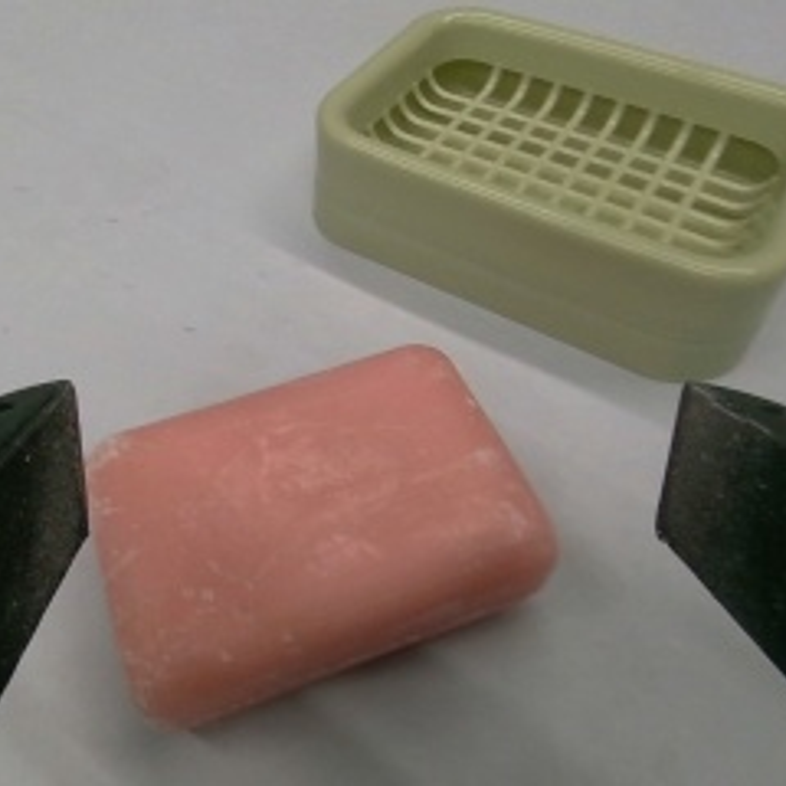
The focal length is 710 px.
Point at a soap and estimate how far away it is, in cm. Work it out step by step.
Pixel: (322, 522)
Edge pixels: (110, 596), (511, 462)
Apparent size = √((511 − 110)² + (596 − 462)²) = 423 px
Real size ≈ 7.3 cm
Distance = focal length × real size ÷ apparent size = 710 × 7.3 ÷ 423 = 12.3 cm
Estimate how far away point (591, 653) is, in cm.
13.4
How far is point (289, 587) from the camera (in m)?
0.116
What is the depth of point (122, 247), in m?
0.208
